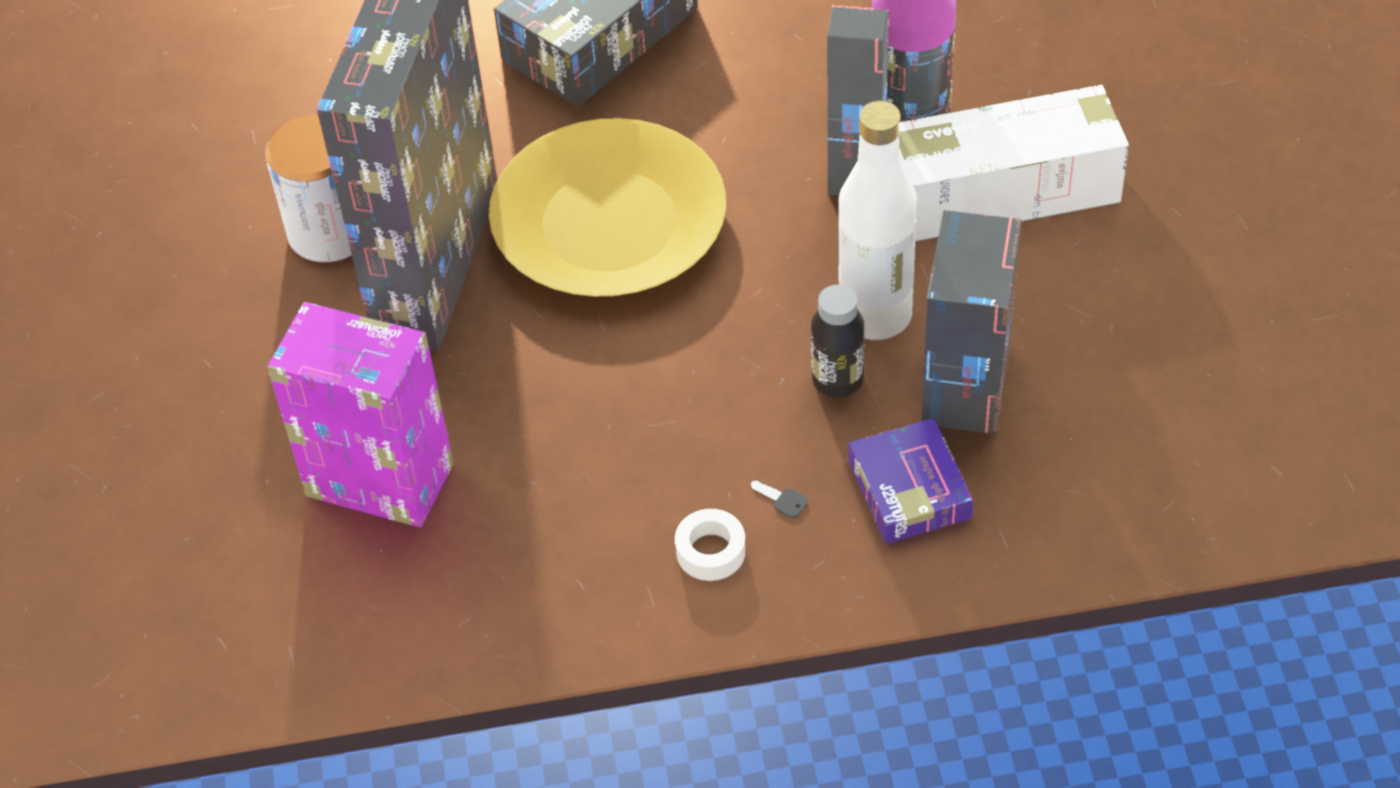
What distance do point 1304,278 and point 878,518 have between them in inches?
17.07

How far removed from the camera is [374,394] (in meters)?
1.753

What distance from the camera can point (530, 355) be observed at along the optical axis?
6.502ft

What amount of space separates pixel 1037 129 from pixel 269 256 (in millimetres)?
658

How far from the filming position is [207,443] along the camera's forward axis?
1.941 m

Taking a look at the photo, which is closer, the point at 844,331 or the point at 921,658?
the point at 844,331

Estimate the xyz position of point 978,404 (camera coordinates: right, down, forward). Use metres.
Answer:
(0.217, 0.008, 1.886)

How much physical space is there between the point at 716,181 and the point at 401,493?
1.346 feet

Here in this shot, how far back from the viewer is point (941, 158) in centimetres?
199.8

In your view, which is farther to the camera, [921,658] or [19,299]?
[921,658]

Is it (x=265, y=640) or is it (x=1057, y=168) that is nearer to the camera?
(x=265, y=640)

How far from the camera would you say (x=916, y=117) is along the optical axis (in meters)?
2.066

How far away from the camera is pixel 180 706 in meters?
1.794

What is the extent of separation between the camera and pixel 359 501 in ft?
6.175

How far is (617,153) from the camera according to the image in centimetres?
210.2

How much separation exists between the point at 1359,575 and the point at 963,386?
13.07 inches

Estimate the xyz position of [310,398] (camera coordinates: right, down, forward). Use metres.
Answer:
(-0.288, 0.003, 1.787)
